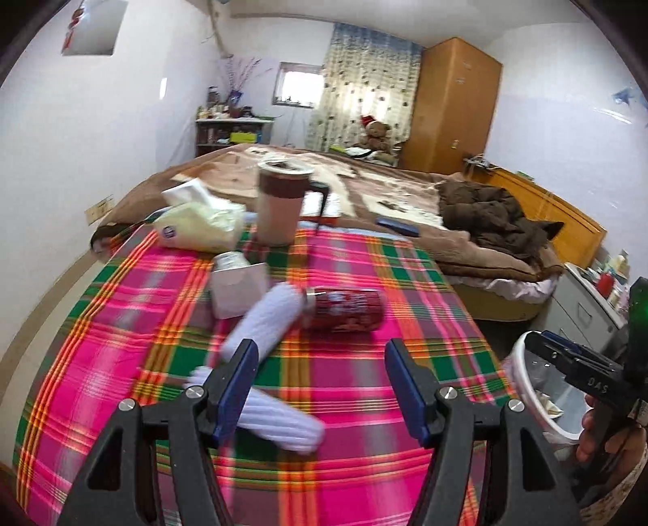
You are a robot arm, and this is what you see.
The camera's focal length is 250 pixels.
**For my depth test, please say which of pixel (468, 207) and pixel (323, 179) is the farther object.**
Pixel (323, 179).

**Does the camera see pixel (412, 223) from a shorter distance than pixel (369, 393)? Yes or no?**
No.

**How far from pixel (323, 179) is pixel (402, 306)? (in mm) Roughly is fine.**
916 mm.

